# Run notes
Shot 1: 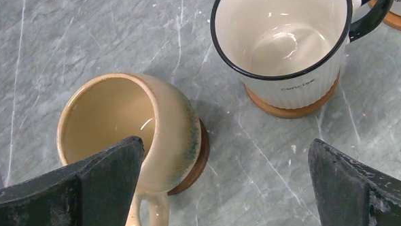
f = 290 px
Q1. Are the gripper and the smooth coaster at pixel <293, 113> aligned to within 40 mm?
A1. nope

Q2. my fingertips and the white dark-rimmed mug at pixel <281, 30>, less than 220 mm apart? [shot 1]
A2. yep

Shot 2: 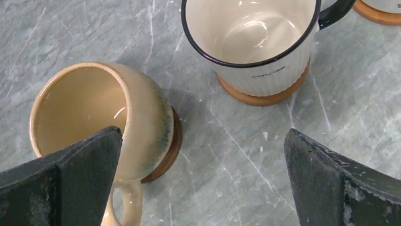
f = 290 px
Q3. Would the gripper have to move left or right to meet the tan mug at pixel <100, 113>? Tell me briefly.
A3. Left for the tan mug at pixel <100, 113>.

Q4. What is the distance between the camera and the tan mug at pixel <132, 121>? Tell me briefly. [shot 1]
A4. 275 mm or so.

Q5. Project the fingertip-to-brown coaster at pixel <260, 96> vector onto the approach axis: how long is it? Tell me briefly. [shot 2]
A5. 79 mm or so.

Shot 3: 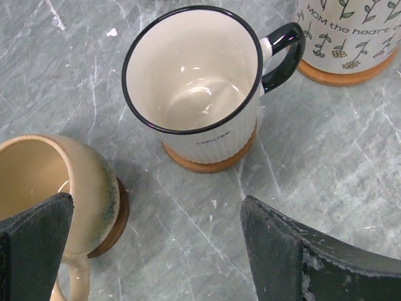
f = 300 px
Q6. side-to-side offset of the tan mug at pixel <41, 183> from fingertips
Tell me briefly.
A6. About 107 mm left, I think.

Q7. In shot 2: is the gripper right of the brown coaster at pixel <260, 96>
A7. nope

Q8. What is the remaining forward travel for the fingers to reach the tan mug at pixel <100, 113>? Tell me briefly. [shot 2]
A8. 77 mm in the pointing direction.

